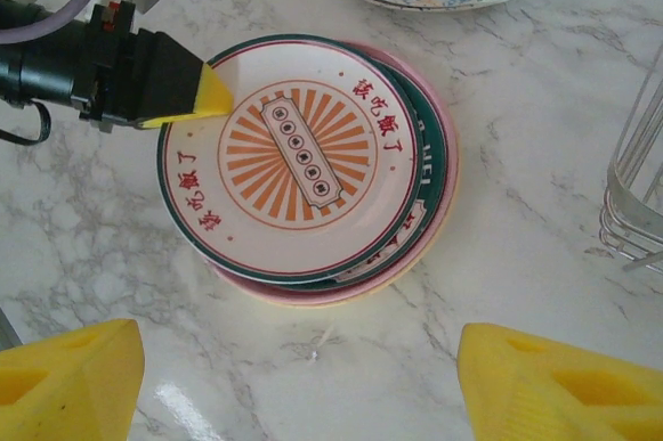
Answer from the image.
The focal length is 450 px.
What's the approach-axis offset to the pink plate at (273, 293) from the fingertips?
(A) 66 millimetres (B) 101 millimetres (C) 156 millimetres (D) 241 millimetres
(C) 156 millimetres
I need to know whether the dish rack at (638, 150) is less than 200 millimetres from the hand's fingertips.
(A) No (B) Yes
(A) No
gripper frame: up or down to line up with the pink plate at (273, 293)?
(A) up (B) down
(B) down
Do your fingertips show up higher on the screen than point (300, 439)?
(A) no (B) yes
(B) yes
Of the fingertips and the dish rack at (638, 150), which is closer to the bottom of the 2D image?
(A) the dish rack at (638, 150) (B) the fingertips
(B) the fingertips
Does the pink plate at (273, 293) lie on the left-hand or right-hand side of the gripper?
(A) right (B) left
(B) left
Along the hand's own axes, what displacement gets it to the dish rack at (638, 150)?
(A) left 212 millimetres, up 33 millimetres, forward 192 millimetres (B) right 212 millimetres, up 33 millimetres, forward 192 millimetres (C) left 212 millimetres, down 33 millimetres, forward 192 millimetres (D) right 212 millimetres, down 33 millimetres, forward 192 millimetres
(D) right 212 millimetres, down 33 millimetres, forward 192 millimetres
